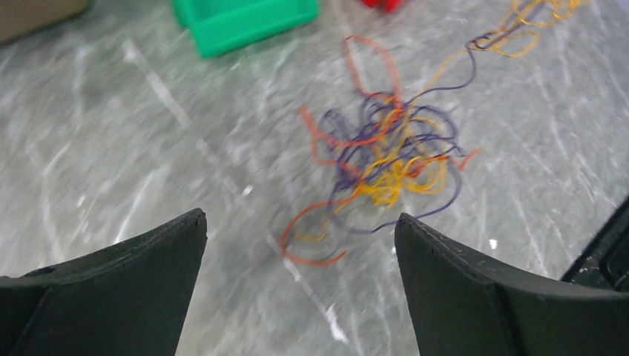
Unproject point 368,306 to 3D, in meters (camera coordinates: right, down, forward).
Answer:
(0.047, 0.109, 0.274)

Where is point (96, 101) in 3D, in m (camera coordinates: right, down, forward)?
(-0.184, -0.066, 0.268)

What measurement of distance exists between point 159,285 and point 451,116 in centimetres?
32.8

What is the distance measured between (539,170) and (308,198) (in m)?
0.264

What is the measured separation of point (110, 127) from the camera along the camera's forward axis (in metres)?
0.266

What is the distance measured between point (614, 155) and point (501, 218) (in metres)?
0.193

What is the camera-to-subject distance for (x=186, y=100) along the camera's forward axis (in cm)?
28.5

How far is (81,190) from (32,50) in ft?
0.430

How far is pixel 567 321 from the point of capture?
49 millimetres

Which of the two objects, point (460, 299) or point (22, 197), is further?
point (22, 197)

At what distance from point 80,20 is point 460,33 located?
1.300 ft

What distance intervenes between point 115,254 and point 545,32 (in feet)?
1.727

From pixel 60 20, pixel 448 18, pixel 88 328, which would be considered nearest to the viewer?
pixel 88 328

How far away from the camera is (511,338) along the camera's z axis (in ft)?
0.203

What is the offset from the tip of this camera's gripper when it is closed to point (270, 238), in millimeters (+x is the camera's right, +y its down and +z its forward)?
(-30, 32, 122)

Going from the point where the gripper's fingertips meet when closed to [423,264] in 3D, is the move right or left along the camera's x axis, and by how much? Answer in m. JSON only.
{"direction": "right", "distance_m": 0.044}

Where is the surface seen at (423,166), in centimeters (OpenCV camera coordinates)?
(11.0, -1.4, 32.0)

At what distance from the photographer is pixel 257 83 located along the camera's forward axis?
304 millimetres

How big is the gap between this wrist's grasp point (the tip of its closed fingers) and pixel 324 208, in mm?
140

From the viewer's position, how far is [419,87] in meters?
0.345

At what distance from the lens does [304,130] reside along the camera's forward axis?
303mm

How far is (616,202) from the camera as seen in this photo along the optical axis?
36.4cm

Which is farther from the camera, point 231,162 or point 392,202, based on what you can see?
point 392,202

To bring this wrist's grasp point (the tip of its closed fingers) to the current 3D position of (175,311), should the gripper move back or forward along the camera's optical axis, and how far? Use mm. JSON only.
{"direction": "back", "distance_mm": 34}

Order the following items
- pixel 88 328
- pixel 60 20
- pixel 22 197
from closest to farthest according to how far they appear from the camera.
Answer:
pixel 88 328 → pixel 22 197 → pixel 60 20

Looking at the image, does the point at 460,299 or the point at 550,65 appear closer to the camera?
the point at 460,299

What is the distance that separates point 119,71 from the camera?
0.279 meters
